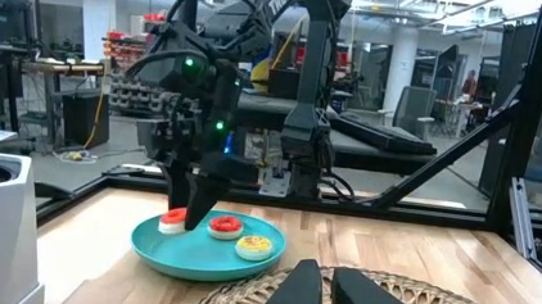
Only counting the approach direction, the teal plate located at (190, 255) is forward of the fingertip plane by 29.4 cm.
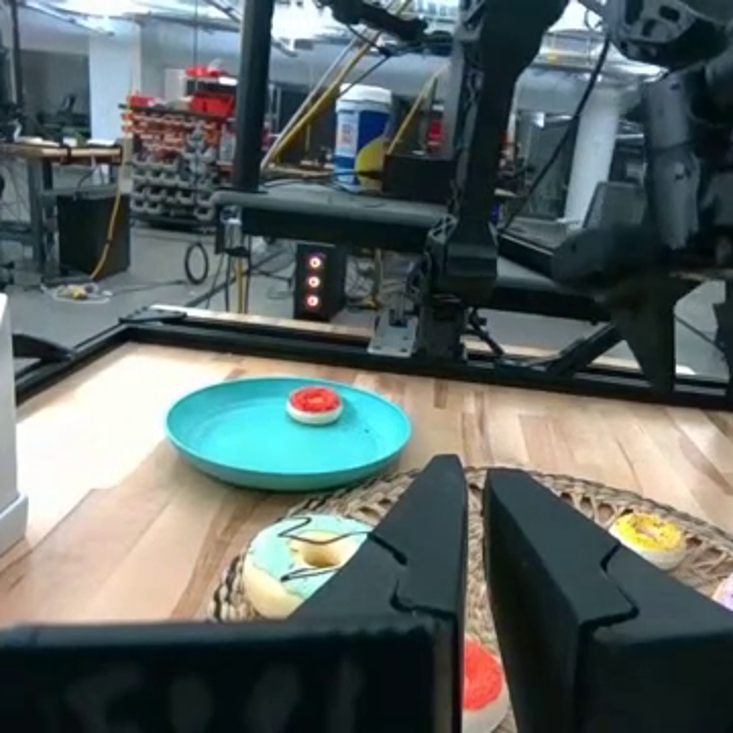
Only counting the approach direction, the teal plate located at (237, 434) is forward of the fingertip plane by 31.8 cm.
